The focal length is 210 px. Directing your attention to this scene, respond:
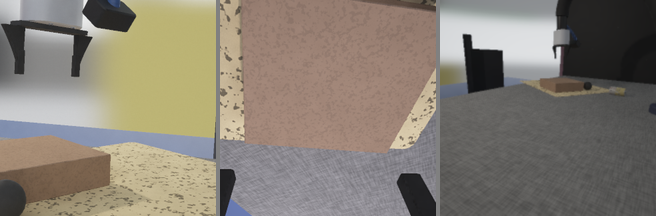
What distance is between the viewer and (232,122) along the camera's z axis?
23.2cm

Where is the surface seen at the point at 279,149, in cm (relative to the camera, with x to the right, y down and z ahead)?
(-6.7, 5.6, 27.1)

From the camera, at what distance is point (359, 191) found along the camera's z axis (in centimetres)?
35.7

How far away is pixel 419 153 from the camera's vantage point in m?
0.316

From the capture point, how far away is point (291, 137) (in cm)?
20.7

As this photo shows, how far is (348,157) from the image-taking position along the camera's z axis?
301mm

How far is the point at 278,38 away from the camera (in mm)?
148

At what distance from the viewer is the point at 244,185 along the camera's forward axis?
0.306 meters

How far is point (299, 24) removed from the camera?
5.71 inches

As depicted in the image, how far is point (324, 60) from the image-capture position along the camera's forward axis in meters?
0.164
